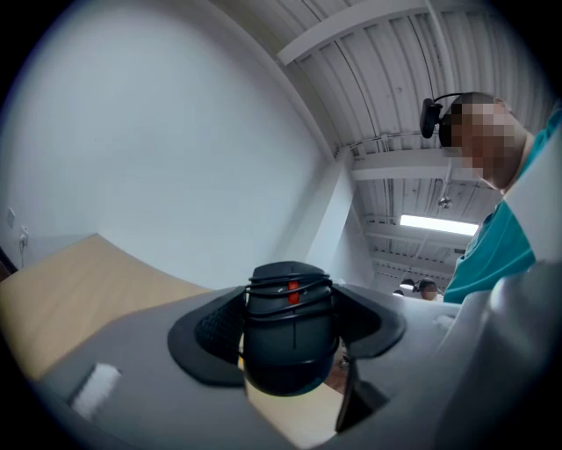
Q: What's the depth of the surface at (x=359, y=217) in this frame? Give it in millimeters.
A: Approx. 2497 millimetres
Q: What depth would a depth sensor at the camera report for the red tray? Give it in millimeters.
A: No red tray visible
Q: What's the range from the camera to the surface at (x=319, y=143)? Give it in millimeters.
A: Approx. 1420 millimetres
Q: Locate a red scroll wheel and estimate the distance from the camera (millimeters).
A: (x=291, y=294), 87 millimetres
